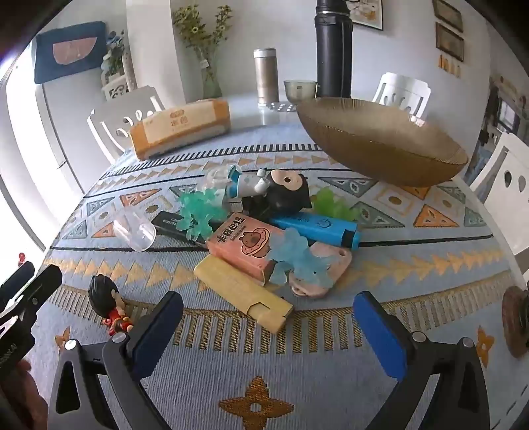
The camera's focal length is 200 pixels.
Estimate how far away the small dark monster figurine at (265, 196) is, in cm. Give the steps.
Real size ≈ 5.6 cm
Opposite edges: (242, 203), (307, 185)
Size in the image = √((307 − 242)² + (203 − 185)²) = 67 px
Depth = focal length × real size / size in the image = 200 × 5.6 / 67 = 16.7 cm
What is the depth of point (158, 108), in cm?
65.0
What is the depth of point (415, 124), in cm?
25.1
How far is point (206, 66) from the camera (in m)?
0.649
